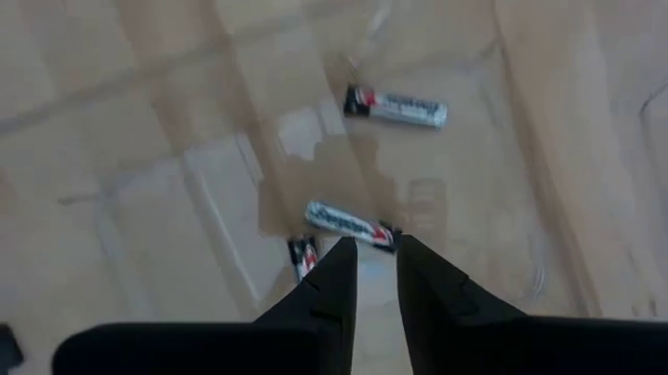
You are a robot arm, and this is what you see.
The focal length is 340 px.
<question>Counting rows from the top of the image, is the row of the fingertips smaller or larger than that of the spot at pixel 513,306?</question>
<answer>smaller</answer>
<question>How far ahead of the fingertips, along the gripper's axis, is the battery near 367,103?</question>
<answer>3.3 in</answer>
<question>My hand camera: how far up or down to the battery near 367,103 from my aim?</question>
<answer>up 1.4 in</answer>
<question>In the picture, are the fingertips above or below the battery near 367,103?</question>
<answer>below</answer>
